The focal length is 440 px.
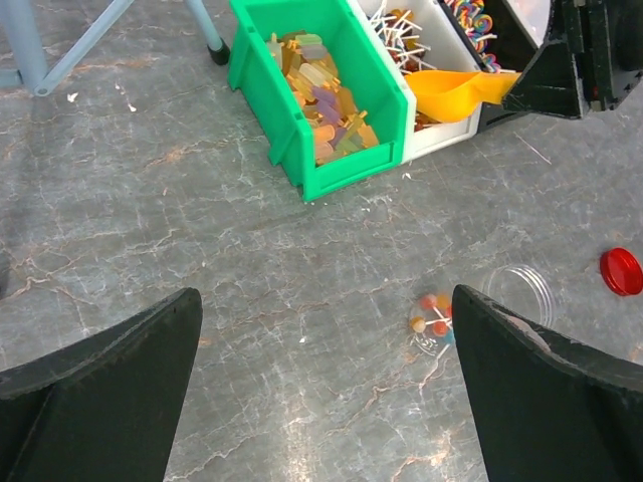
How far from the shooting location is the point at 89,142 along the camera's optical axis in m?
0.37

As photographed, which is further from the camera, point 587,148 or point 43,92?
point 587,148

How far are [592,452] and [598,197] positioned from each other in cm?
64.1

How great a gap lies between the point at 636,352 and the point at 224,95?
57.0 centimetres

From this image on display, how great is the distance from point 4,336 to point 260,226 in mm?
207

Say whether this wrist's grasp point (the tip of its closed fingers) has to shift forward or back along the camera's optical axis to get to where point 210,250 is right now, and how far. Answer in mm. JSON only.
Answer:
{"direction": "forward", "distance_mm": 226}

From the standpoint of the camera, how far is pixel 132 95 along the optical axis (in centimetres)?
39.6

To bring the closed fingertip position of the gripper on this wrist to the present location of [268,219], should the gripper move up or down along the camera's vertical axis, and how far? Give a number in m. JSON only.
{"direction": "up", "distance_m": 0.039}

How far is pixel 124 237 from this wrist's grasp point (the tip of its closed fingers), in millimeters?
261

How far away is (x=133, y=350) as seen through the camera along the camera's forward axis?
0.10 metres

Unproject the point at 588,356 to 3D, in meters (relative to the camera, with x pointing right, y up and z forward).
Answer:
(0.053, -0.023, 0.084)

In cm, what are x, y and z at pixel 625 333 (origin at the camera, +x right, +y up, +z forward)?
(37.9, -11.6, 52.8)

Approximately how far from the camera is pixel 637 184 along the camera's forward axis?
64.7cm

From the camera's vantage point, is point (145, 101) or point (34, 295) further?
point (145, 101)

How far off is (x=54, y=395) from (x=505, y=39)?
619 mm

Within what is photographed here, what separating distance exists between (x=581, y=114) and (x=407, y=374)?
26.2 cm

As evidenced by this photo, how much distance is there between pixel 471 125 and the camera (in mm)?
489

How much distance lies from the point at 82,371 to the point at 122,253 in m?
0.29

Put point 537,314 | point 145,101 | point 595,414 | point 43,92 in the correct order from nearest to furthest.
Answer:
point 595,414 → point 43,92 → point 145,101 → point 537,314

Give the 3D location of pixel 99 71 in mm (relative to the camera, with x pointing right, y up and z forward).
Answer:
(-199, 153, 393)

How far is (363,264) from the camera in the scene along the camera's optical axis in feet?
1.39

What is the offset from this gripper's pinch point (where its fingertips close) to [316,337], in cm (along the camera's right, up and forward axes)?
(-0.5, -6.7, 23.4)

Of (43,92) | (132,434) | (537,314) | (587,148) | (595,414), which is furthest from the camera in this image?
(587,148)

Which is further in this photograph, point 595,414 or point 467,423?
point 467,423

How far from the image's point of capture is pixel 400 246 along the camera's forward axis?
44.8 cm

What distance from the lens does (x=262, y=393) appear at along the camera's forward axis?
352 mm

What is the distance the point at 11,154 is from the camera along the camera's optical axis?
13.53 inches
